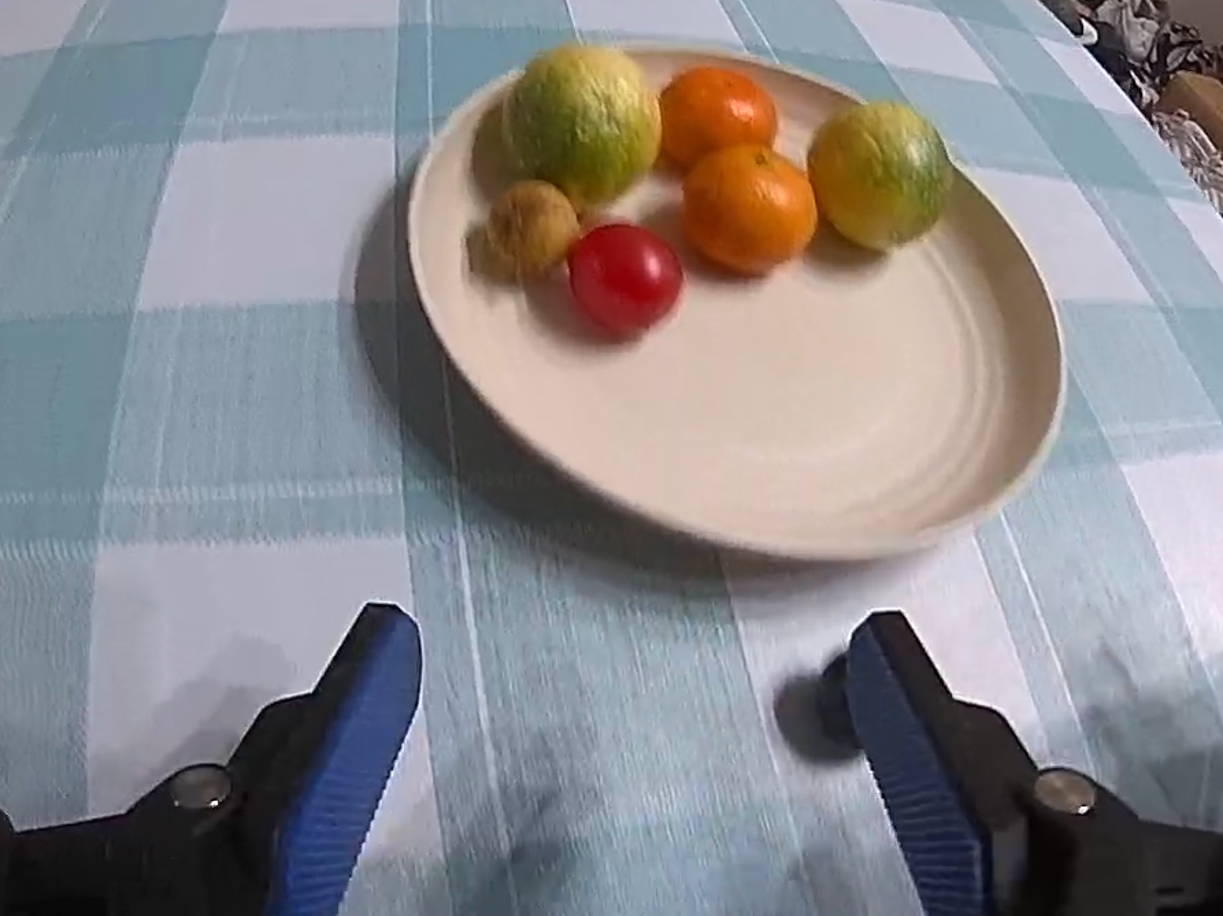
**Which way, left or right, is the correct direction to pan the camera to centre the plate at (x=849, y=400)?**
Right

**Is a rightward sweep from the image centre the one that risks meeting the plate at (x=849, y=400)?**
Yes

